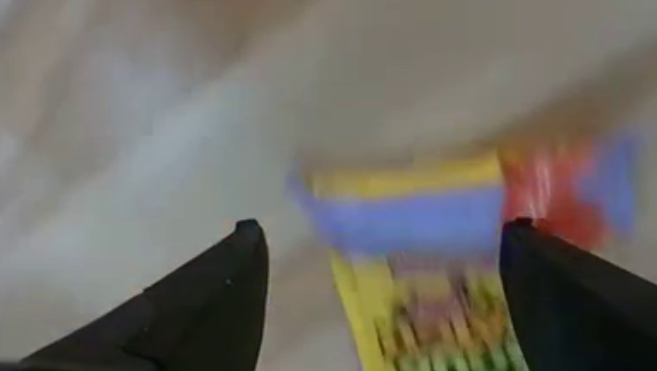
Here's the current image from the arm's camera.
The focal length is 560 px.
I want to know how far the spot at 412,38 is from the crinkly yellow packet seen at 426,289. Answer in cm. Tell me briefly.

Roughly 6.2 cm in a straight line.

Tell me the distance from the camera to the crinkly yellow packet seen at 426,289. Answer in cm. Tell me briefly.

About 13.7 cm from the camera.

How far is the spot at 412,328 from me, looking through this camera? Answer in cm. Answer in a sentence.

Its depth is about 14.5 cm.

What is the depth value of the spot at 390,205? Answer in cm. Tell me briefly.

Depth: 12.6 cm.

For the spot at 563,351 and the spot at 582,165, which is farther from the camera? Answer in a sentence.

My answer is the spot at 582,165.

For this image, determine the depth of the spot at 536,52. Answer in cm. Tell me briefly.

Depth: 11.0 cm.

